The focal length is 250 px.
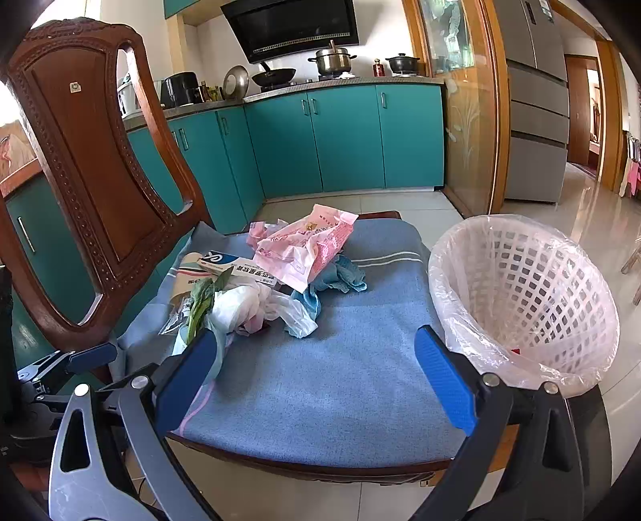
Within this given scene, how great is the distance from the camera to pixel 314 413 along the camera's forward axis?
0.185 meters

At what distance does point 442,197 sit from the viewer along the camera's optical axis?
1461 mm

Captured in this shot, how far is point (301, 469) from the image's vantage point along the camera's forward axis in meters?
0.151

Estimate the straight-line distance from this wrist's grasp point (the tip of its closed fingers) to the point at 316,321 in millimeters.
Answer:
150

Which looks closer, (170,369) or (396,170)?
(170,369)

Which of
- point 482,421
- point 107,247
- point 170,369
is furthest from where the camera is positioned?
point 107,247

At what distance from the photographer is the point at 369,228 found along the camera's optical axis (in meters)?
0.407

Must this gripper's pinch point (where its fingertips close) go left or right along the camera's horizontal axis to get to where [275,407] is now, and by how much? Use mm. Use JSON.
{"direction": "left", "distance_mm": 39}

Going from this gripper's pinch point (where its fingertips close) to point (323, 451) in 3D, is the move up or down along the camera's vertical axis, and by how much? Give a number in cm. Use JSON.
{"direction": "down", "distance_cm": 11.6}

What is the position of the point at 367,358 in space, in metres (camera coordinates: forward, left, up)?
(0.224, -0.049, -0.096)

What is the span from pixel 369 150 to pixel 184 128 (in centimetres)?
108.7

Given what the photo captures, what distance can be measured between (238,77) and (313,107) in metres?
0.659

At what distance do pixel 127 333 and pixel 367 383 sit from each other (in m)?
0.362

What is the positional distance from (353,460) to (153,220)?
1.413ft

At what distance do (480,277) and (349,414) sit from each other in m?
0.301

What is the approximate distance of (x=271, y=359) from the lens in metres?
0.244

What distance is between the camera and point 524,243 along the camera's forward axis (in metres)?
0.287

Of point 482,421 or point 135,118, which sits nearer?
point 482,421

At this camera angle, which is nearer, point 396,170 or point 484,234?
point 484,234

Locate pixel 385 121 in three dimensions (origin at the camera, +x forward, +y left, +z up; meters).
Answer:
(1.300, -0.418, 0.850)

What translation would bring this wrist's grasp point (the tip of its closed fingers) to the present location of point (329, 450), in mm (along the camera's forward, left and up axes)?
(24, -8, -115)

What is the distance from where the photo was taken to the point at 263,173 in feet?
5.229

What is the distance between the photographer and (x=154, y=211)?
0.352 metres

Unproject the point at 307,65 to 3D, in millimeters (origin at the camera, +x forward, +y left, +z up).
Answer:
(1422, 74, 1453)

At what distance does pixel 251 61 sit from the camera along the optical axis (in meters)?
1.429

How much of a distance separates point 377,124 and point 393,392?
151.0cm

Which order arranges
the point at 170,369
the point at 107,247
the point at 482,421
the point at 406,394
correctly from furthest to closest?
the point at 107,247
the point at 406,394
the point at 170,369
the point at 482,421
